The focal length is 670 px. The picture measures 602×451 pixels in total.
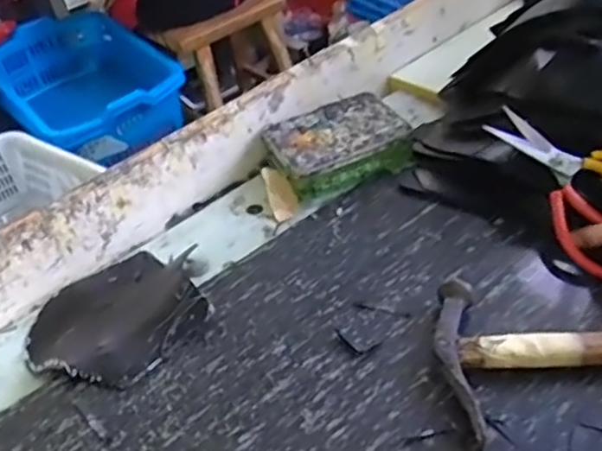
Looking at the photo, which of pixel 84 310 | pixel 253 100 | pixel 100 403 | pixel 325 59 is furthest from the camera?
pixel 325 59

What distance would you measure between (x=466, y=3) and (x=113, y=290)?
729 millimetres

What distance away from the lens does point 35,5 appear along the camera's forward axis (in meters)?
2.591

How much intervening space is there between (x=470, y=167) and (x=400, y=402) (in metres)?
0.306

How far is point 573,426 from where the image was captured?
497mm

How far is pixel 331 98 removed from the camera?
909mm

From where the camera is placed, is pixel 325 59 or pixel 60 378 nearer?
pixel 60 378

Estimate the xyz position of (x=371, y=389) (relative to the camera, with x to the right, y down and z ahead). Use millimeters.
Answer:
(57, 132, 540)

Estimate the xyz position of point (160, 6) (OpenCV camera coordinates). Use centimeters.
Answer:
(-42.4, -66.2, 201.4)

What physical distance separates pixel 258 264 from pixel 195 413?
17.8cm

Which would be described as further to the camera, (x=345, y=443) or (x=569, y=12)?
(x=569, y=12)

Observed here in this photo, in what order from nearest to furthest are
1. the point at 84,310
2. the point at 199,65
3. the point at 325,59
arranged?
the point at 84,310
the point at 325,59
the point at 199,65

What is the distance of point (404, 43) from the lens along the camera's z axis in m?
0.984

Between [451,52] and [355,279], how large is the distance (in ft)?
1.848

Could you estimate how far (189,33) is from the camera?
6.728 ft

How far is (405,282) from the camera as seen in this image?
2.059ft

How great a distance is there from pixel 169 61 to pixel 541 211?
64.31 inches

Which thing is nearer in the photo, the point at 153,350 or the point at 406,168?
the point at 153,350

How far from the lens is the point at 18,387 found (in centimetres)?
60.1

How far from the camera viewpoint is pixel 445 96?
0.929m

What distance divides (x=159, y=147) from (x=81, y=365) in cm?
26.6

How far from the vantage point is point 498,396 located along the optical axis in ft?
1.725

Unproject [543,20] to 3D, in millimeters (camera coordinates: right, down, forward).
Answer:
(255, -216, 711)
